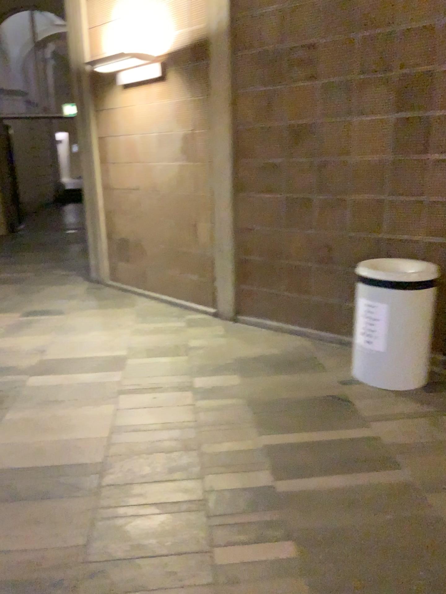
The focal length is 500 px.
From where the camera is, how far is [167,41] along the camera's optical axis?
158 inches

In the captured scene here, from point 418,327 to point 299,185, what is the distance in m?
1.29

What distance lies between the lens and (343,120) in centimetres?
330

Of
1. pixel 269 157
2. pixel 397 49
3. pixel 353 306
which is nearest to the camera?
pixel 397 49

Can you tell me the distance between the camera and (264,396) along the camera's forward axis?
118 inches

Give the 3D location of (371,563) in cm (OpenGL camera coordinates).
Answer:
(52, -95, -173)

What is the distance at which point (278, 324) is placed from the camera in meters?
3.97

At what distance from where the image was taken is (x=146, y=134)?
175 inches

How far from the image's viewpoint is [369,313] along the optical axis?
9.59 ft

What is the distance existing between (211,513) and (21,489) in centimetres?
85

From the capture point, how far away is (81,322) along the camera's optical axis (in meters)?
4.37

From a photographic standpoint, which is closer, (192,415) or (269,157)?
(192,415)

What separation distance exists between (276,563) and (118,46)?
437 cm

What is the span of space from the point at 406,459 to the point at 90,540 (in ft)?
4.74

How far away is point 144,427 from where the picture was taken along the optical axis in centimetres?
266

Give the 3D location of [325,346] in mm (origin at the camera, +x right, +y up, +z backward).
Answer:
(775, -416, -3721)

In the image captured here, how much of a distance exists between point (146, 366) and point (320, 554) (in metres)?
1.93

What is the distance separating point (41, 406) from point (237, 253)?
190cm

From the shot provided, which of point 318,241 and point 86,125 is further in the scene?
point 86,125

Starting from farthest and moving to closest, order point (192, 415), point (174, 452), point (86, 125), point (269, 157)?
point (86, 125)
point (269, 157)
point (192, 415)
point (174, 452)

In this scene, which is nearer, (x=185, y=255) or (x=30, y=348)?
(x=30, y=348)

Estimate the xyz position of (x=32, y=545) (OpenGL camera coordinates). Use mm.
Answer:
(-702, -945, -1834)

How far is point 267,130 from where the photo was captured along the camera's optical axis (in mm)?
3648
